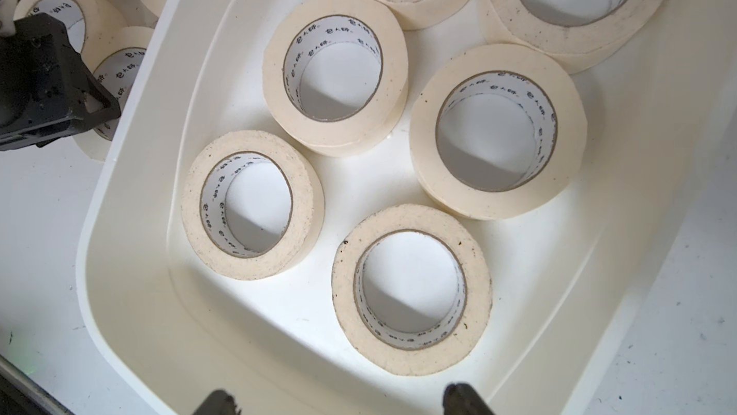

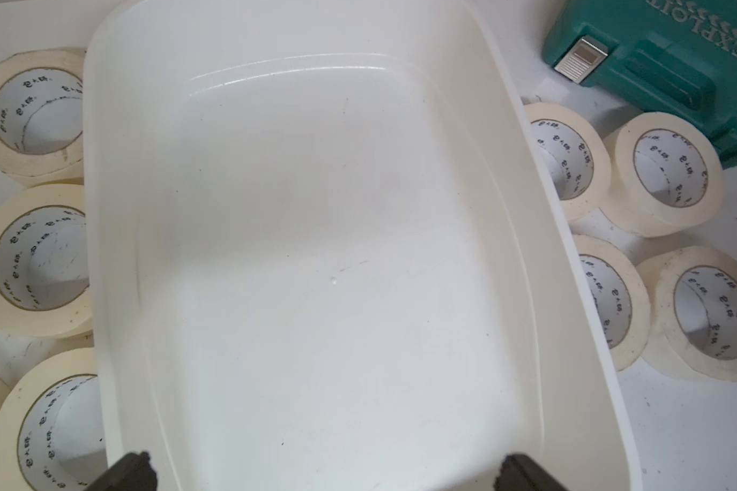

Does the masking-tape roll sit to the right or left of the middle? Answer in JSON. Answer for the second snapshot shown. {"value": "right"}
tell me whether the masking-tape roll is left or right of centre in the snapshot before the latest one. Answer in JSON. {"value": "left"}
